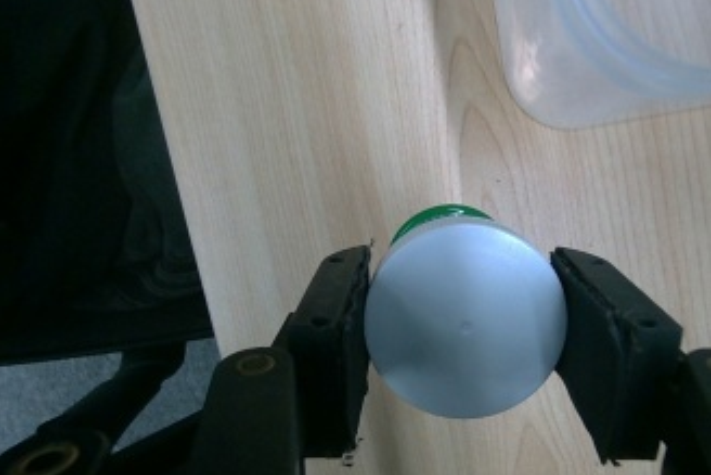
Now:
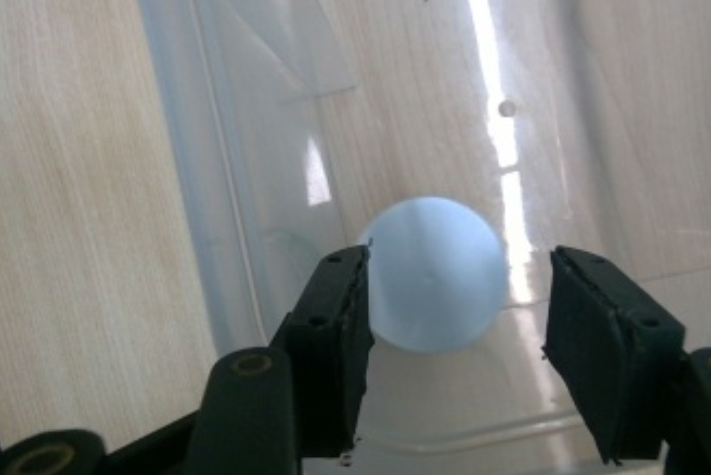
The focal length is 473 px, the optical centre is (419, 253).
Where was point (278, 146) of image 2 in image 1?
out of view
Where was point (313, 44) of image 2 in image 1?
out of view
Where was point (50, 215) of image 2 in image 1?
[242, 20]
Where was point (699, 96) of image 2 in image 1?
out of view
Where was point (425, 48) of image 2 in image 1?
out of view
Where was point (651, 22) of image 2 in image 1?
out of view
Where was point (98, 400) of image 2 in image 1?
[276, 190]
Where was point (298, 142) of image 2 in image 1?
out of view
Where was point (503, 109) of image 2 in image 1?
out of view
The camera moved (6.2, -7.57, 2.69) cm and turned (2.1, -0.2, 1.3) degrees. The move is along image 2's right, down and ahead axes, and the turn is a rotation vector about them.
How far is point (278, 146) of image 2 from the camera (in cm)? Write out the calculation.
In image 1: out of view, so can't triangulate
Estimated depth ≈ 17.3 cm
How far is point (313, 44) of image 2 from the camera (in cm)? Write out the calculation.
In image 1: out of view, so can't triangulate
Estimated depth ≈ 17.0 cm
